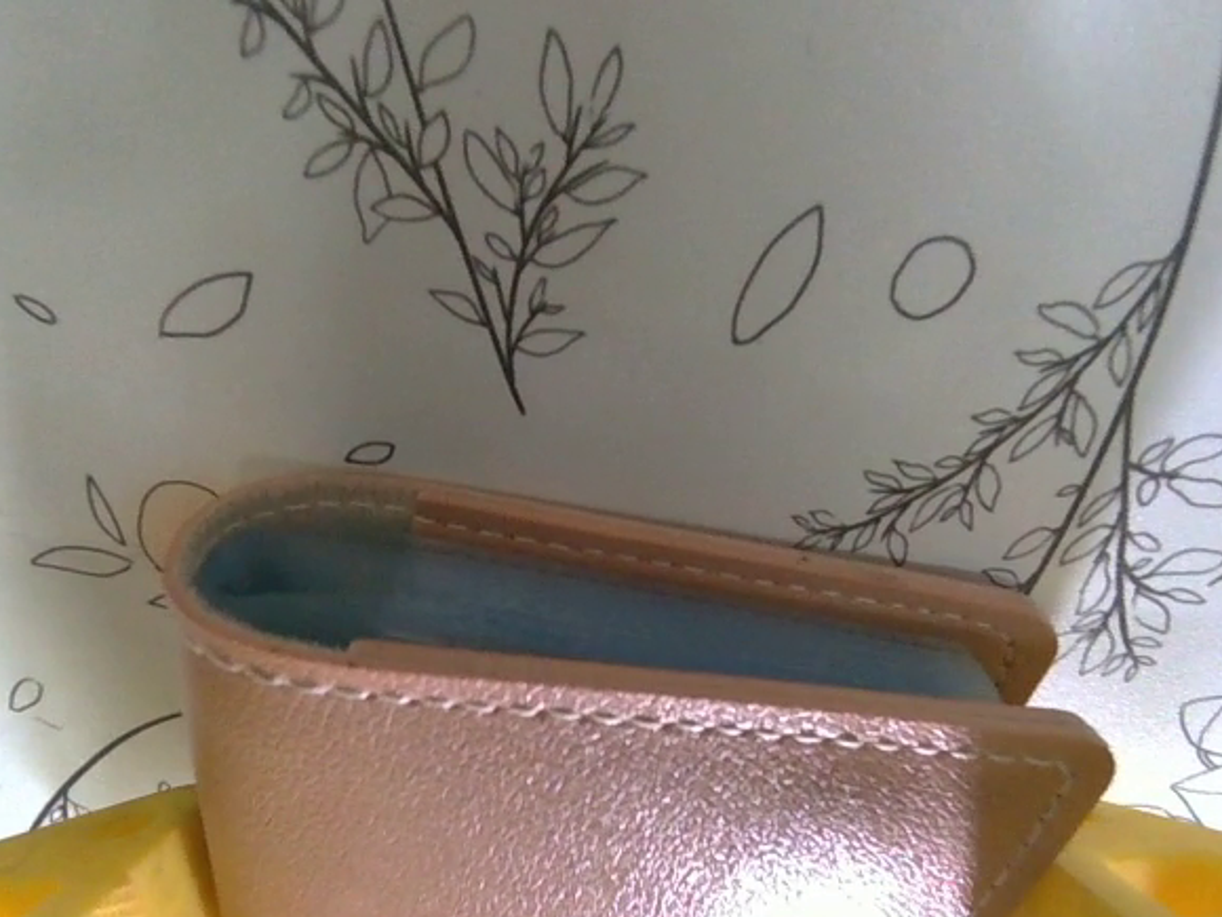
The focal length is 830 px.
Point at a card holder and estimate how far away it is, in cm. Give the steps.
Pixel: (633, 781)
Opposite edges: (192, 739), (1100, 739)
Span in pixels = 1100 - 192 = 908 px
True span: about 7.1 cm
Distance = focal length * true span / span in pixels = 830 * 7.1 / 908 = 6.5 cm
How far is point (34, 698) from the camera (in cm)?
9.4
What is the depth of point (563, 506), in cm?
7.4
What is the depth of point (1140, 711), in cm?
8.1
